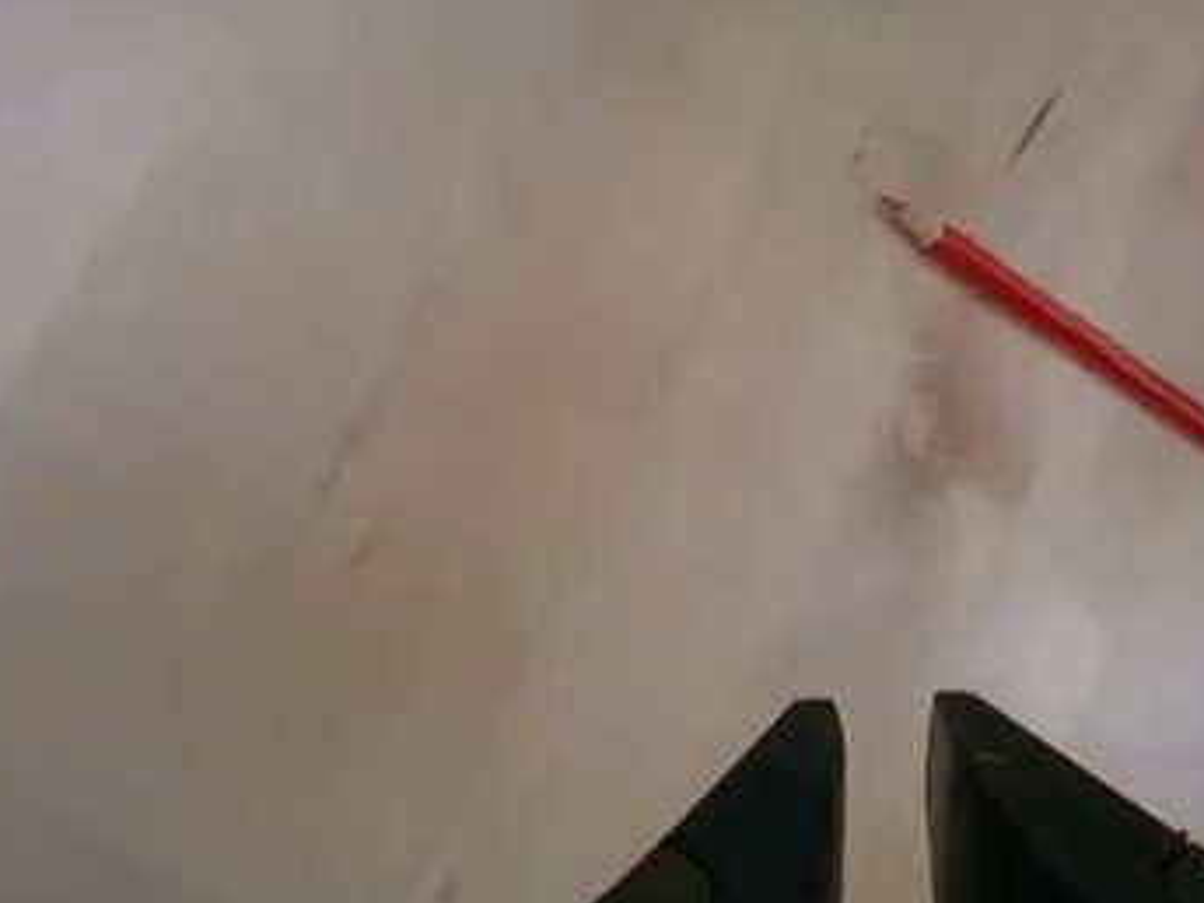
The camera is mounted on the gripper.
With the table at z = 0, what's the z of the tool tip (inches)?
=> 4.8 in
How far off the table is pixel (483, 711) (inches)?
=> 0.0 in
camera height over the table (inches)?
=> 8.2 in
